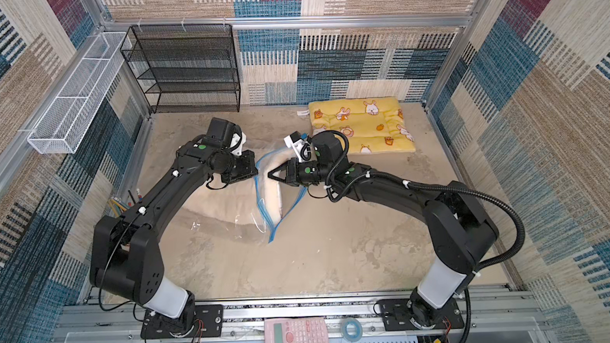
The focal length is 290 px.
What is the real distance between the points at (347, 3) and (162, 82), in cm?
74.2
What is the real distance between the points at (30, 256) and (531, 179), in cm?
124.5
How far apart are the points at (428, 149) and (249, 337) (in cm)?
85.8
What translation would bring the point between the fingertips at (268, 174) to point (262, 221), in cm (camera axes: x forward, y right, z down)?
-3.2, -1.5, 12.2
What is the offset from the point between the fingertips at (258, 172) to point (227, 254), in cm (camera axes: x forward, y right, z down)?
0.6, -9.0, 23.9
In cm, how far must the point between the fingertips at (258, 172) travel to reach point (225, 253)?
25.6
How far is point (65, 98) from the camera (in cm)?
73.8
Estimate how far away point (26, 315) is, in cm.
66.5
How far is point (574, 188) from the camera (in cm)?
65.8
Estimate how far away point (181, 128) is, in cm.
117.7
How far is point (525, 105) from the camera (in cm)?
78.0
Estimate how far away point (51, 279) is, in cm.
74.1
